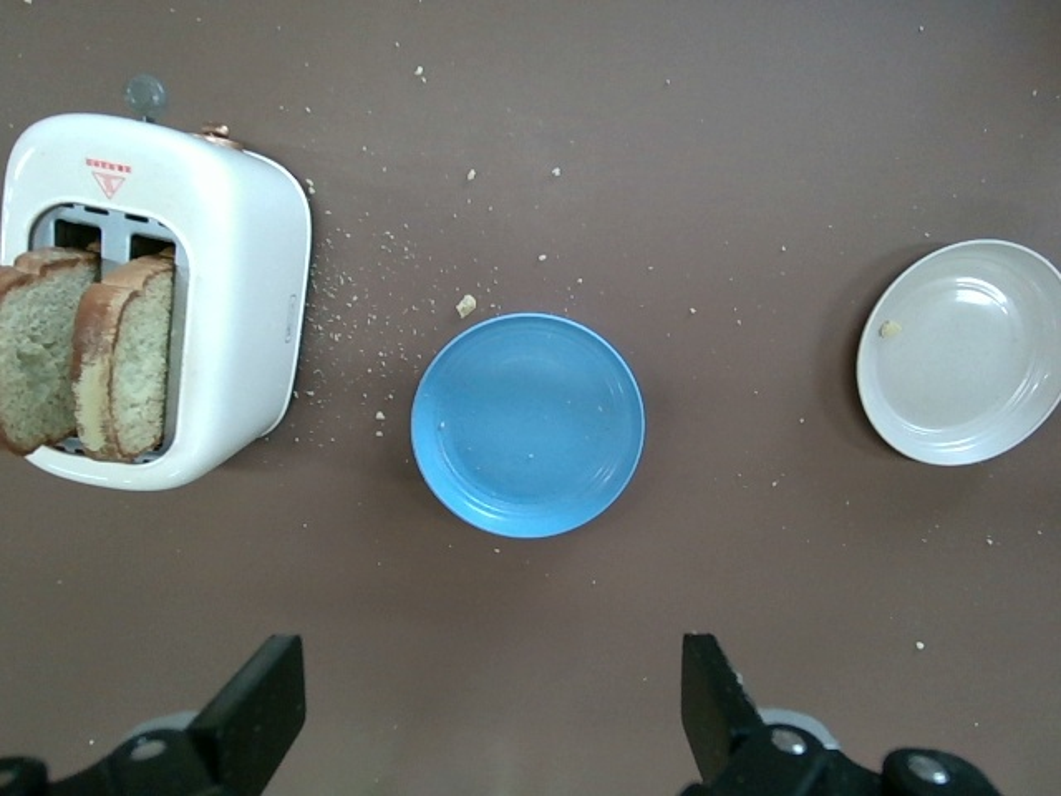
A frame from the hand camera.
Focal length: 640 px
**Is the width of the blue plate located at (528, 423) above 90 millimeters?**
Yes

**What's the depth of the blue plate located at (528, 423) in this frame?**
Depth: 56.9 centimeters.

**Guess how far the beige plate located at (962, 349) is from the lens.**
I'd say 57.0 centimeters.

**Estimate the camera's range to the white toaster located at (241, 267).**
Roughly 39.2 centimeters from the viewpoint.

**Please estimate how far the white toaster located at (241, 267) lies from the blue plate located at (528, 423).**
About 26.7 centimeters.

